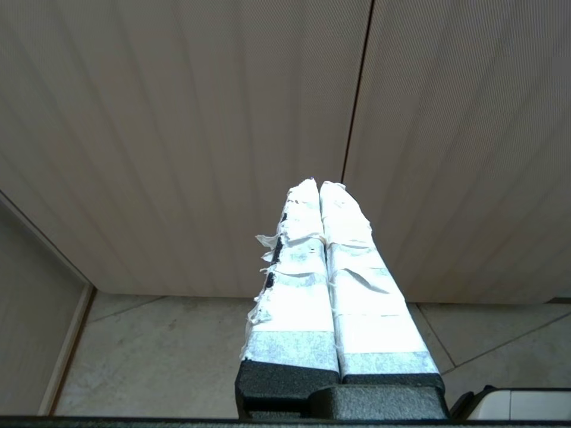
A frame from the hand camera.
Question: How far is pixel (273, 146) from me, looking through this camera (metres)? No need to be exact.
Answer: Roughly 0.39 m from the viewpoint.

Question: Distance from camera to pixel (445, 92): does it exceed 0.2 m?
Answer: Yes

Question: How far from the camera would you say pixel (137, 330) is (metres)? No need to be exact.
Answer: Its depth is about 0.72 m.

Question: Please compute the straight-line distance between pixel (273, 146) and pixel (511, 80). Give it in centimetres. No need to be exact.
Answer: Best guess: 22 cm.

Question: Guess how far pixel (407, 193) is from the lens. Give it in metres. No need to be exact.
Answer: The camera is 0.45 m from pixel (407, 193).

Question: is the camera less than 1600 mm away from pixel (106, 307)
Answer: Yes

